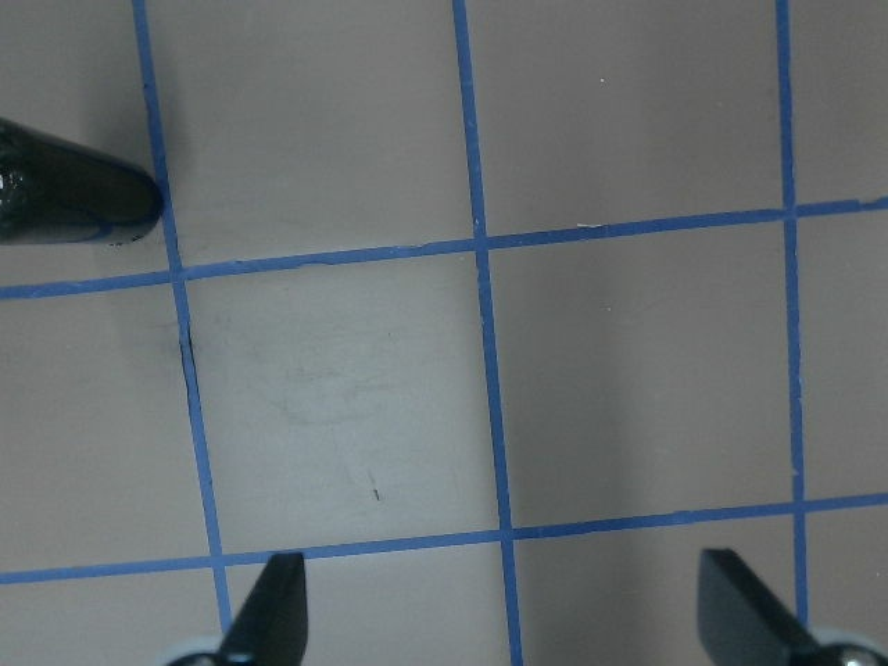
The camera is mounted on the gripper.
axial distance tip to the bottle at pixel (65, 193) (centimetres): 23.4
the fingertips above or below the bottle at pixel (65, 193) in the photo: below
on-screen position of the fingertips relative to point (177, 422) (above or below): below
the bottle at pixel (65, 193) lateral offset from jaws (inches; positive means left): 9.4
